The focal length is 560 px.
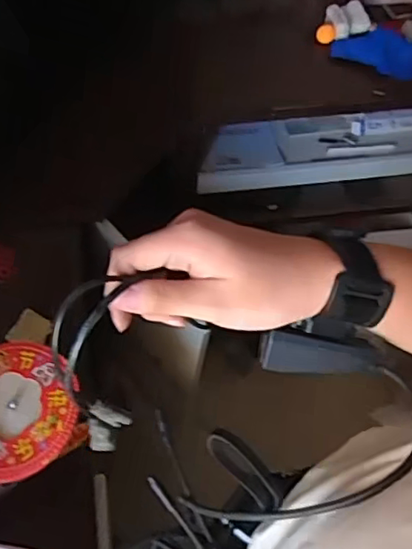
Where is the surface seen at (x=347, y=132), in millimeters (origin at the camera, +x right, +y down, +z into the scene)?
(331, -336, 1325)

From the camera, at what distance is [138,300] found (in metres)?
0.310

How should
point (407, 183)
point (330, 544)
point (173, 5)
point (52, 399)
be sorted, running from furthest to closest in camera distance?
1. point (407, 183)
2. point (173, 5)
3. point (52, 399)
4. point (330, 544)

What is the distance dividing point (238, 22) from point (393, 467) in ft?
3.788

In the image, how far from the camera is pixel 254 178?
1259 millimetres

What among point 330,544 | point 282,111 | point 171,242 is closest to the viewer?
point 171,242

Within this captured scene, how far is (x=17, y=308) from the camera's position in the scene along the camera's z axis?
32.28 inches

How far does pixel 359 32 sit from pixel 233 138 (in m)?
0.350

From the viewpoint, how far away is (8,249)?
0.835m

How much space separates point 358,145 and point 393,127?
10.0cm

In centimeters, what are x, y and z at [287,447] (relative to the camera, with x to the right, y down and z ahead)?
(10.5, 22.8, 79.1)

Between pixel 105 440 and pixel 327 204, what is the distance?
1.128m

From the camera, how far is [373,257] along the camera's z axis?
1.104ft

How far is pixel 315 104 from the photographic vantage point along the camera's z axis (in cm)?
111.4

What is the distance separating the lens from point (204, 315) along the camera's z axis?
1.048 ft

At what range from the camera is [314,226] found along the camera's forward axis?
58.04 inches

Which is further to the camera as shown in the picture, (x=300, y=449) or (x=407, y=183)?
(x=407, y=183)

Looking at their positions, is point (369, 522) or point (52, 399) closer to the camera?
point (369, 522)

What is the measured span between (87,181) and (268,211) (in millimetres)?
471

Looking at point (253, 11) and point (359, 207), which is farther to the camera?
point (359, 207)

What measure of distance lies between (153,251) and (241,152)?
99.0cm

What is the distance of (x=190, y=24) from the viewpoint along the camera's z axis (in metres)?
1.240

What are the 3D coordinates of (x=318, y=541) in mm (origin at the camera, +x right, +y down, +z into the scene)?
(64, 153, 353)
